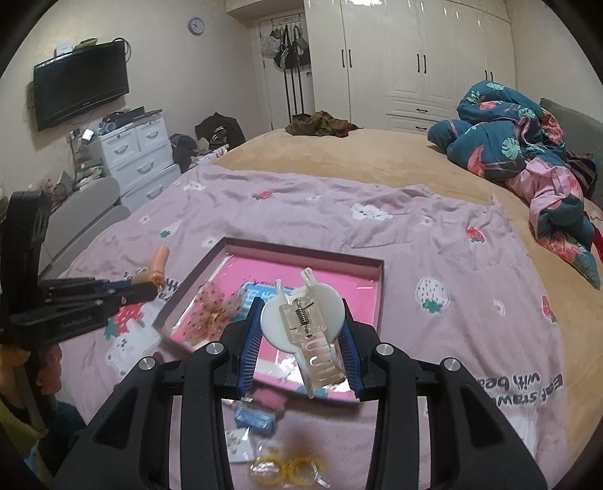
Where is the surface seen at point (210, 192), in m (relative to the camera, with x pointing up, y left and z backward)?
(0.172, 0.281, -0.674)

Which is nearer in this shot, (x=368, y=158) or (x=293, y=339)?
(x=293, y=339)

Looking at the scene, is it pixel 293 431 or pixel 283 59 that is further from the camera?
pixel 283 59

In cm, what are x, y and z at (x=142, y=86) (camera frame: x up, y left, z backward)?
(136.7, 133.9, -125.7)

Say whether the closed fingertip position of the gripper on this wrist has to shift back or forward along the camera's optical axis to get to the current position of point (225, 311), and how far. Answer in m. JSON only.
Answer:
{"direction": "forward", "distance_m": 0.185}

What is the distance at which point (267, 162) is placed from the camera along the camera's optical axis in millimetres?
922

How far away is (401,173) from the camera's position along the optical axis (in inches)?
29.44

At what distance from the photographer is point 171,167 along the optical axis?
1.460 meters

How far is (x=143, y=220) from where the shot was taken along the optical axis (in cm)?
57.7

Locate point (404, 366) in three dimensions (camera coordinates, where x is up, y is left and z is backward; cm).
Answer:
(-4.1, -3.6, -6.6)

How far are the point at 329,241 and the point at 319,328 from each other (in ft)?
1.162

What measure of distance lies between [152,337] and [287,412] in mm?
245

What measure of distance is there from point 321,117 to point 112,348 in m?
1.514

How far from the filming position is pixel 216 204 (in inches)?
24.21

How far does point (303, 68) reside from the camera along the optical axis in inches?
96.58

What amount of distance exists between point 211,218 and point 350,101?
231.1cm

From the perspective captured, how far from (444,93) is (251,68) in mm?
2550

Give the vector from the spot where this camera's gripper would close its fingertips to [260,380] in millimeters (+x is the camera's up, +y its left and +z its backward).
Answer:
(-111, 45, -95)

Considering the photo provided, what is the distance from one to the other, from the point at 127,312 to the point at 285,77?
339.7 cm

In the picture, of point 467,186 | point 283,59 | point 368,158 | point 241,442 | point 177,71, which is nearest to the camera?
point 241,442

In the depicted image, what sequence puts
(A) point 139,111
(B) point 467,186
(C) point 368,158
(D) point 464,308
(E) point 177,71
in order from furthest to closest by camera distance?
(E) point 177,71 → (A) point 139,111 → (C) point 368,158 → (B) point 467,186 → (D) point 464,308

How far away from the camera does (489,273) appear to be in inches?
12.84

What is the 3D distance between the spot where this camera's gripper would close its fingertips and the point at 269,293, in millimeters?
243

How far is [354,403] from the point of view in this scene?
0.201 m

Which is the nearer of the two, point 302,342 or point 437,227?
point 302,342

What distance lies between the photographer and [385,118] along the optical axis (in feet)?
6.899

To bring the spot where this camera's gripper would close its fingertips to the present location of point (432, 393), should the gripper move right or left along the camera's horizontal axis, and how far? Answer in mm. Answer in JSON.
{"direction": "right", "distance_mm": 45}
